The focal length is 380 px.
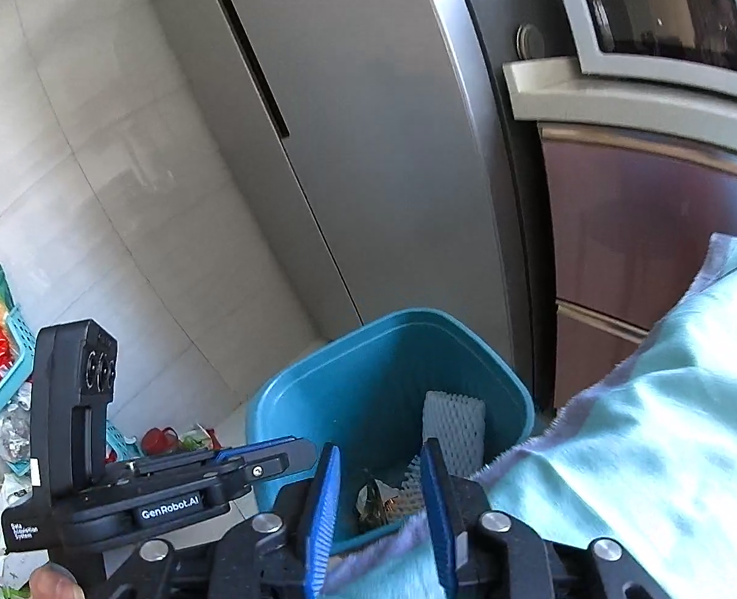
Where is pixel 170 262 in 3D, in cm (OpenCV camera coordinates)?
(-63.8, -14.0, 109.6)

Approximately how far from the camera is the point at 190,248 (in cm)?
112.8

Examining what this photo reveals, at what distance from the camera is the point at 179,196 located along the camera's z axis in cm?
105.9

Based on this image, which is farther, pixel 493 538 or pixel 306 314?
pixel 306 314

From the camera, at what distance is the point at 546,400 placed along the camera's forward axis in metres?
0.79

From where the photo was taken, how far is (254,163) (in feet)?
3.16

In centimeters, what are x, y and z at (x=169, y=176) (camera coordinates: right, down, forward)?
(-62.0, -41.2, 102.2)

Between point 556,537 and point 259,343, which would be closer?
point 556,537

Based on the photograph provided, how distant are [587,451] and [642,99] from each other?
0.44 metres

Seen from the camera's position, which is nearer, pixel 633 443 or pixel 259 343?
pixel 633 443

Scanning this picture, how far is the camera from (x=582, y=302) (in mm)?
572

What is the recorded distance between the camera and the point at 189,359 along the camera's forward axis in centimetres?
120.5

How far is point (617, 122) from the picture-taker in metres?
0.36

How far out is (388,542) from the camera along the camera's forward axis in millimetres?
143

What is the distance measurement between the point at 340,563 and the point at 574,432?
0.417 feet

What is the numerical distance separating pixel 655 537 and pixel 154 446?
4.458 ft

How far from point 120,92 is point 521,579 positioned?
4.338 feet

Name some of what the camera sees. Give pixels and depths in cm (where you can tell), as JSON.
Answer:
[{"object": "microwave", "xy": [680, 24]}, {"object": "brown cabinet", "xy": [648, 214], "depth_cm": 39.2}, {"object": "dark wrapper", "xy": [371, 503], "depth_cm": 35.8}, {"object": "grey refrigerator", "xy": [350, 122], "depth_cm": 60.5}, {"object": "bin", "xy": [363, 379], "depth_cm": 35.4}, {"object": "mint cloth", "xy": [648, 458], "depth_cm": 11.2}]
